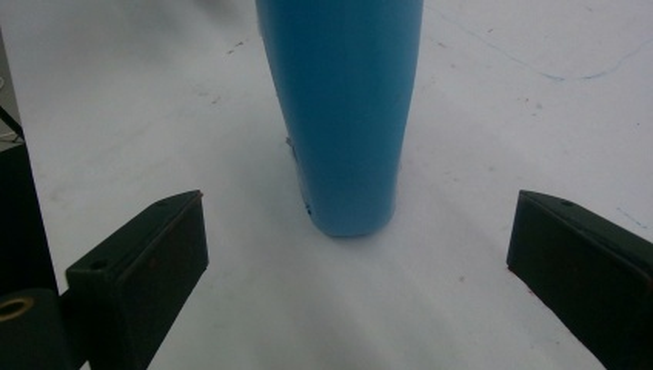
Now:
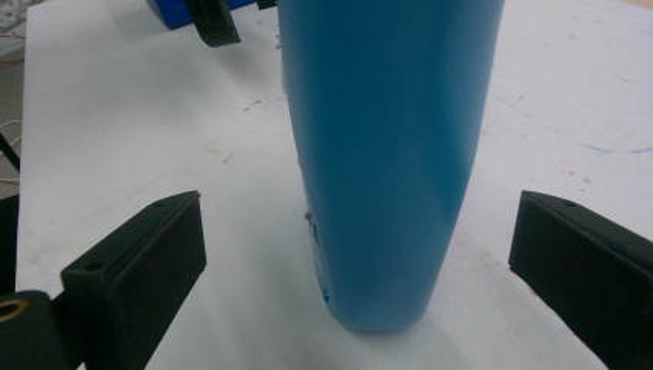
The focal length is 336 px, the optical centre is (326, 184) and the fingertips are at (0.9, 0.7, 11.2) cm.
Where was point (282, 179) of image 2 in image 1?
[268, 116]
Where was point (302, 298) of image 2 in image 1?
[289, 214]
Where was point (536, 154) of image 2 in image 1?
[498, 84]
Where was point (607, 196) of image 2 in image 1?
[555, 120]
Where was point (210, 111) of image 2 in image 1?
[193, 56]
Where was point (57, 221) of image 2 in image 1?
[67, 165]
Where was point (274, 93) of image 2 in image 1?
[255, 35]
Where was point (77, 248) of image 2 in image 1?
[90, 187]
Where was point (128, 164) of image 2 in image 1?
[122, 110]
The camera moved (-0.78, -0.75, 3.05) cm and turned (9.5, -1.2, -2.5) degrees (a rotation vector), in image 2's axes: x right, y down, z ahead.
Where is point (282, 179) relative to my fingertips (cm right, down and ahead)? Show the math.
In image 1: (268, 116)
Lens distortion: small
With the camera's turn undone = (268, 116) rotated by (-9.5, 1.2, 2.5) degrees = (278, 170)
Parallax in y = 170 − 179 = -9 px, too small to triangulate
Depth by eye ≈ 25.8 cm
Right of the camera = (x − centre x) × depth ÷ focal length = (282 − 326) × 25.8 ÷ 336 = -3.4 cm
Down from the camera = (y − centre y) × depth ÷ focal length = (179 − 184) × 25.8 ÷ 336 = -0.4 cm
From the fingertips = (right, down, depth) − fingertips = (-3.4, -0.4, 25.8) − (0.9, 0.7, 11.2) = (-4.3, -1.1, 14.6) cm
Is that point where the fingertips would close? no
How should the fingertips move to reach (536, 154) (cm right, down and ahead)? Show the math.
In image 1: (498, 84)
Lens distortion: small
With the camera's turn undone = (498, 84) rotated by (-9.5, 1.2, 2.5) degrees = (504, 149)
Parallax in x = 504 − 536 = -32 px
Pixels from centre = 504 − 326 = 178 px
Depth = (focal length × move right − pixels from centre × move ahead) ÷ parallax = (336 × (-0.78) − 178 × 3.05) ÷ (-32) = (-262.08 − 542.9) ÷ (-32) = -804.98 ÷ (-32) = 25.2 cm
Right of the camera ≈ 15.9 cm
Down from the camera ≈ -2.3 cm
From the fingertips = (right, down, depth) − fingertips = (15.9, -2.3, 25.2) − (0.9, 0.7, 11.2) = (15.0, -3.0, 14.0) cm
Is that point where the fingertips would close? no
